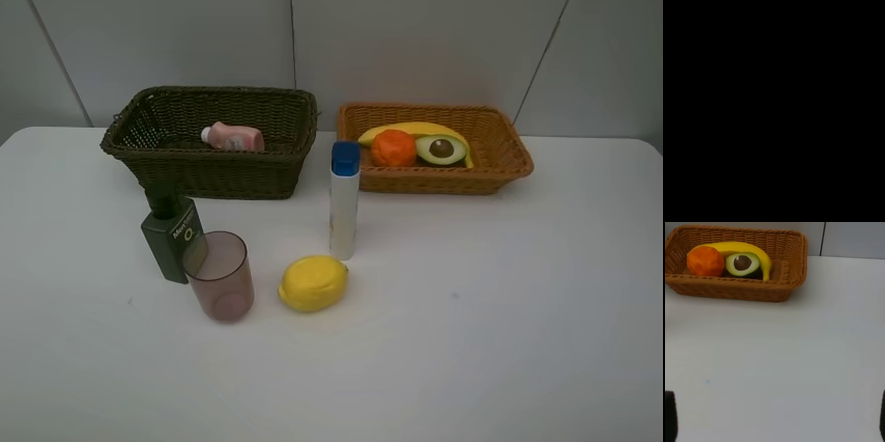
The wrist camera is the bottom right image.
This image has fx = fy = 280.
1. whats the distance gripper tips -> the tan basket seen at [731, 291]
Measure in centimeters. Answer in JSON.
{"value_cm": 43.4}
